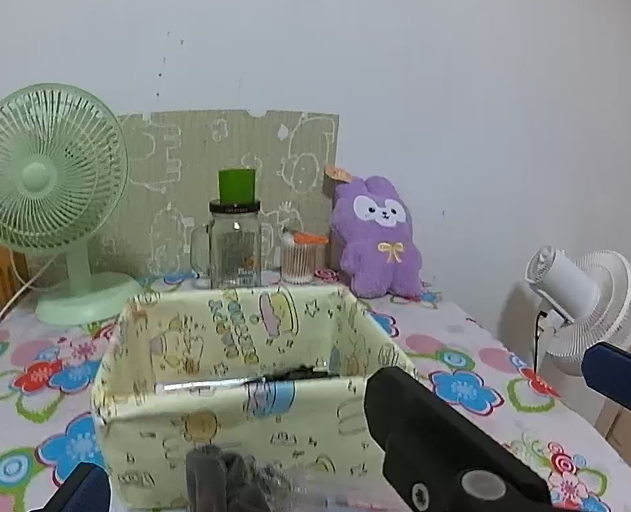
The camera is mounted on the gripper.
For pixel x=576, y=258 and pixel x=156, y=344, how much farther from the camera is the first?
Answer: approx. 0.595 metres
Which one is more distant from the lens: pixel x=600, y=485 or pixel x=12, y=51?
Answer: pixel x=12, y=51
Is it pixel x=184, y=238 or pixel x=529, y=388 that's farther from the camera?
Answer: pixel x=184, y=238
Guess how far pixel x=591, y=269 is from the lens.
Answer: approx. 0.756 metres
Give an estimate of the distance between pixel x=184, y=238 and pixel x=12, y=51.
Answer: approx. 0.485 metres
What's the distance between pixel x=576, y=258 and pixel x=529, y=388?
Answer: approx. 0.707 metres
